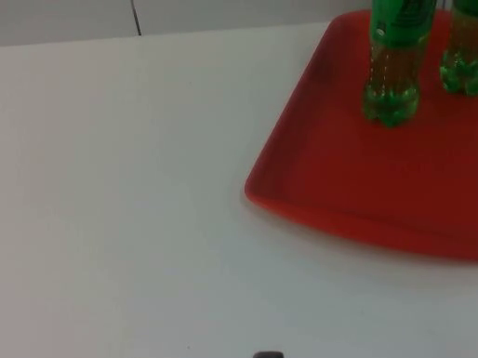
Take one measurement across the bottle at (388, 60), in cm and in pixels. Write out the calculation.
True span: about 4.9 cm
Edge pixels: (370, 58), (420, 64)
Span in the image = sqrt((420 - 370)^2 + (64 - 58)^2) = 50 px
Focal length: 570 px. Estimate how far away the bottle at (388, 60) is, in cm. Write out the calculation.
Distance = focal length * true span / span in the image = 570 * 4.9 / 50 = 55.9 cm
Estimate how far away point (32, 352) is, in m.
0.439
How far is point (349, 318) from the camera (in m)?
0.460
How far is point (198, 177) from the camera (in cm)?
56.3
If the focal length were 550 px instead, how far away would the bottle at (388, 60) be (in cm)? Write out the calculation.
Distance = focal length * true span / span in the image = 550 * 4.9 / 50 = 53.9 cm
